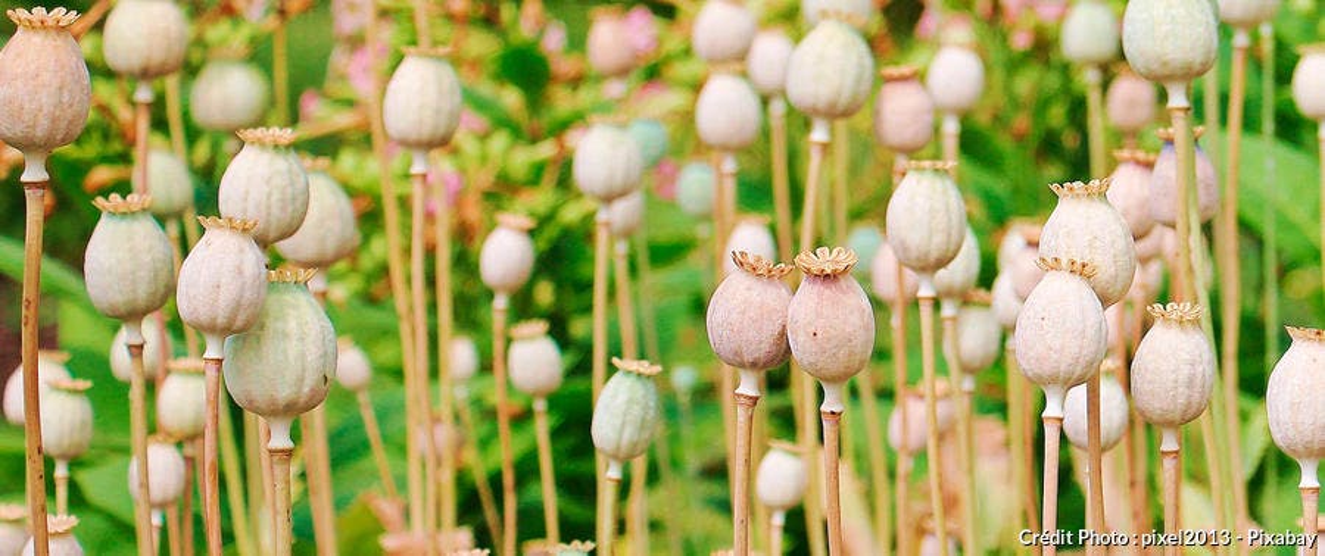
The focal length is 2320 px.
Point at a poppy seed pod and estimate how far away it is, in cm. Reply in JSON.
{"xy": [283, 356], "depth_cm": 74.8}
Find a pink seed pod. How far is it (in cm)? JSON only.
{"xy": [831, 321], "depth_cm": 72.7}
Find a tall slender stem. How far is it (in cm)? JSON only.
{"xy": [546, 471], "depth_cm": 102.9}
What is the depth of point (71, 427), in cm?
92.4
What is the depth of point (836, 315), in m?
0.727
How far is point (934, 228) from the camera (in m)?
0.837
